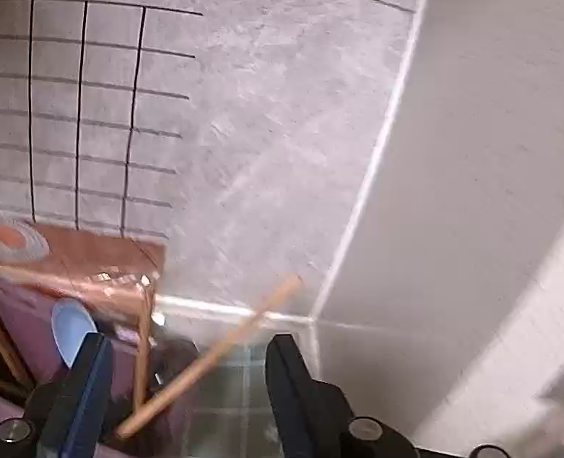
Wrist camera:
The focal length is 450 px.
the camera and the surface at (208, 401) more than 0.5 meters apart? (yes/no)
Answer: no
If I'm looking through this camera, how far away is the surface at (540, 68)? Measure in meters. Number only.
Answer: 0.157
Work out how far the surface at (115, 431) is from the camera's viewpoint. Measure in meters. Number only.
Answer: 0.273
